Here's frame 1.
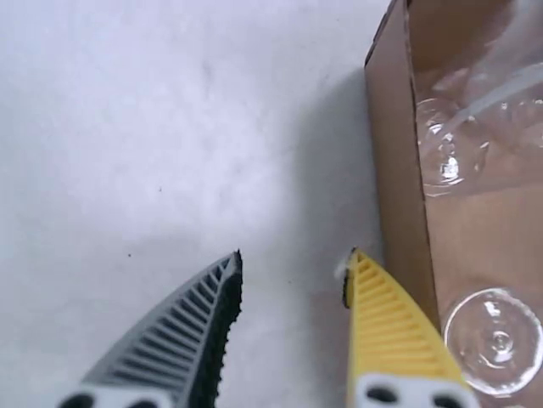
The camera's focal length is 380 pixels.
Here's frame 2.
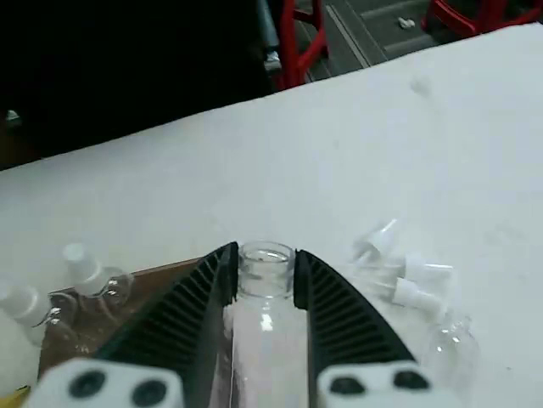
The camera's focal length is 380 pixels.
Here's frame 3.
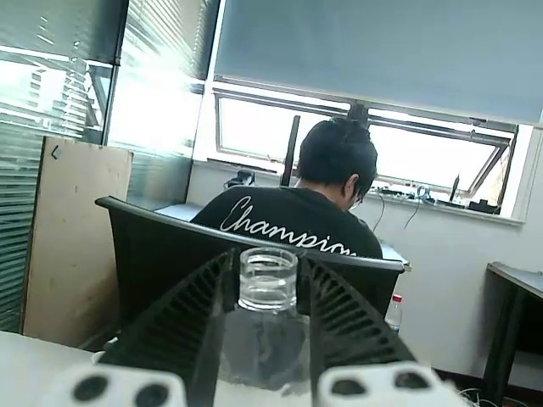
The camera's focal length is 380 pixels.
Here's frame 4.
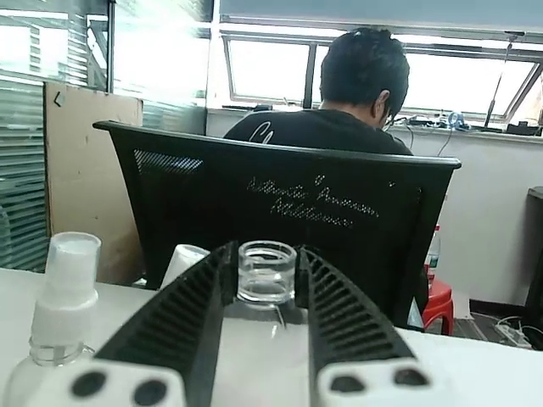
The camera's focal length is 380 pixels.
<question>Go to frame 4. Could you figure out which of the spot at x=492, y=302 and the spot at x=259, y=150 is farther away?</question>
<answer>spot at x=492, y=302</answer>
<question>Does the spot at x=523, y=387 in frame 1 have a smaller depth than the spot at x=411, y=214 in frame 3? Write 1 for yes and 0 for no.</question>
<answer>1</answer>
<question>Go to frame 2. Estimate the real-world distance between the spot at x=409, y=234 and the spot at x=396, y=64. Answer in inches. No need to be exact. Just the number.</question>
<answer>10</answer>
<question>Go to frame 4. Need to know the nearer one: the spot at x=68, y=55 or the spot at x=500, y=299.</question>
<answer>spot at x=68, y=55</answer>
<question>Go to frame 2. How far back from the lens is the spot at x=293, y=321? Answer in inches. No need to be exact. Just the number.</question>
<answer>14</answer>
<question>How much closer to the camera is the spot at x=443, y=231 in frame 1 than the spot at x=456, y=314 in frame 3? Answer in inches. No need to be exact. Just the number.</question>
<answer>73</answer>
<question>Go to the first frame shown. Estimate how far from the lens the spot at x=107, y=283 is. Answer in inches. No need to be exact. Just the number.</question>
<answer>6</answer>
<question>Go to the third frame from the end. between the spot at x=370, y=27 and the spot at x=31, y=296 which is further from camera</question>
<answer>spot at x=370, y=27</answer>
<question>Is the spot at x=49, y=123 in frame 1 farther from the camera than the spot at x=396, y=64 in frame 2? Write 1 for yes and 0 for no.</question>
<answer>0</answer>
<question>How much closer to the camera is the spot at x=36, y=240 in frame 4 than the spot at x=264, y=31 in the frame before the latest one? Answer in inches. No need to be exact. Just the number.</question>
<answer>43</answer>
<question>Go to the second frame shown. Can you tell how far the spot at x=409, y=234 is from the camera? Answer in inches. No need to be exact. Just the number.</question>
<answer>15</answer>
